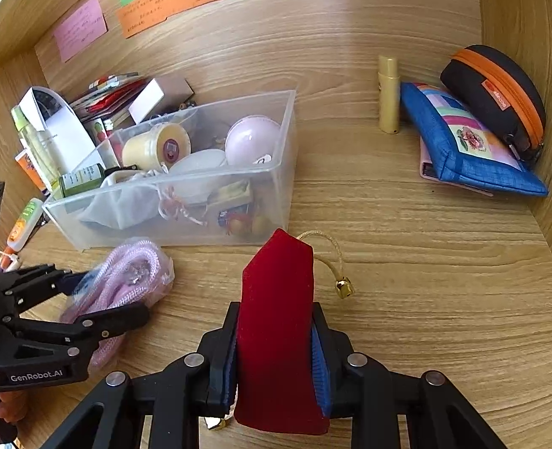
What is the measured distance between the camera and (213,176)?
154mm

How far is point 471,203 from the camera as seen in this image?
0.193 metres

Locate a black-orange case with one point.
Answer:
(496, 96)

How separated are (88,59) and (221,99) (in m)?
0.293

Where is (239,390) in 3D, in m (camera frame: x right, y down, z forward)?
(-0.013, 0.060, 0.081)

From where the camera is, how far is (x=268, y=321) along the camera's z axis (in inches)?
3.65

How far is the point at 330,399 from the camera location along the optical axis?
6.3 cm

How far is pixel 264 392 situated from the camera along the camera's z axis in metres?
0.080

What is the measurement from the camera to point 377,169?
0.820 ft

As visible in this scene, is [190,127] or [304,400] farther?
[190,127]

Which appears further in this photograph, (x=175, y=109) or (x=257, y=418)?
(x=175, y=109)

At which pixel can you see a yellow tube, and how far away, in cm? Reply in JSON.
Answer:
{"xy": [388, 96], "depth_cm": 26.5}

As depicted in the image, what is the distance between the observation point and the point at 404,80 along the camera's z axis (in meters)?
0.284

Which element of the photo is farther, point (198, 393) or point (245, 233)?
point (245, 233)

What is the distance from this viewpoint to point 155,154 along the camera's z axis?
251 millimetres

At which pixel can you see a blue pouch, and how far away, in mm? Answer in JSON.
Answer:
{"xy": [466, 147], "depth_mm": 162}

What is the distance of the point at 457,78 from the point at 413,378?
282mm

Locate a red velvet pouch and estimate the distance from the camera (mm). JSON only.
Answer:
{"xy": [278, 303], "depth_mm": 97}

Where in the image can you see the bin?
(285, 169)

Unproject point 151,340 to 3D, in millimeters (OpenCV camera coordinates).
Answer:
(-88, 80, 157)

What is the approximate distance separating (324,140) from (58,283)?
0.321 metres

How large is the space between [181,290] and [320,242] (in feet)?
0.365
